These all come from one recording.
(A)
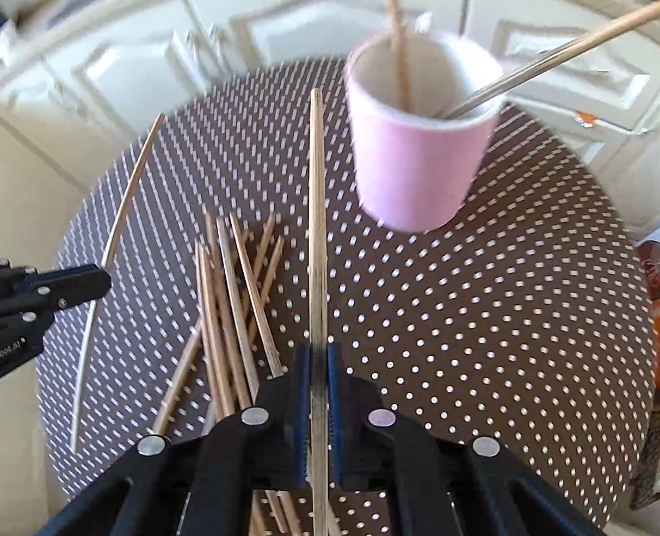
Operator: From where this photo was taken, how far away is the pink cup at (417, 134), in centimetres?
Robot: around 13.5 centimeters
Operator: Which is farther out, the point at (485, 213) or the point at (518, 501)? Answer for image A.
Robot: the point at (485, 213)
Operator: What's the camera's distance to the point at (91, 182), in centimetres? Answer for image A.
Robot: around 92.6 centimeters
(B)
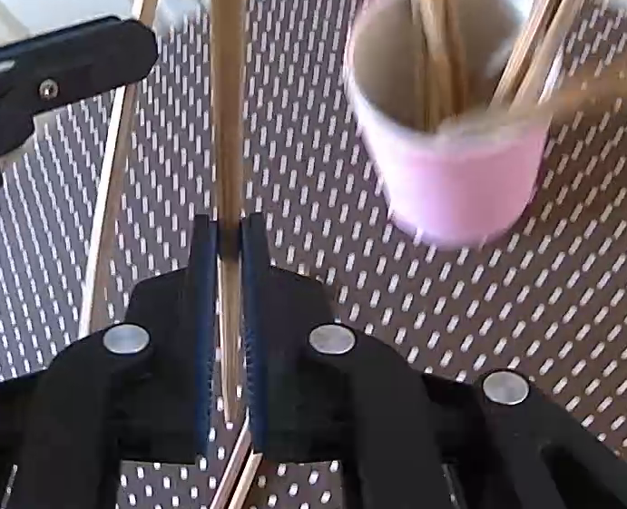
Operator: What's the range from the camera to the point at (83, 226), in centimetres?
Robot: around 33.4 centimeters
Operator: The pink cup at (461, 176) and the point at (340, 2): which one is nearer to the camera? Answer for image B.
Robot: the pink cup at (461, 176)
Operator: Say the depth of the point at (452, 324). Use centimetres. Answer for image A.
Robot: around 19.2 centimeters
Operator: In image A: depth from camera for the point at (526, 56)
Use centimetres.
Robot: around 36.4 centimeters
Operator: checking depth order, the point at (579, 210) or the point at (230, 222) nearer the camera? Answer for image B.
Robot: the point at (230, 222)
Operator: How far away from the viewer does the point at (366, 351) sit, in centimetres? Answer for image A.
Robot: around 19.4 centimeters
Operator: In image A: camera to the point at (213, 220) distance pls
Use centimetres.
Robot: around 23.6 centimeters
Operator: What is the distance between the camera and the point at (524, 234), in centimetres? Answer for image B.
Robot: around 26.5 centimeters
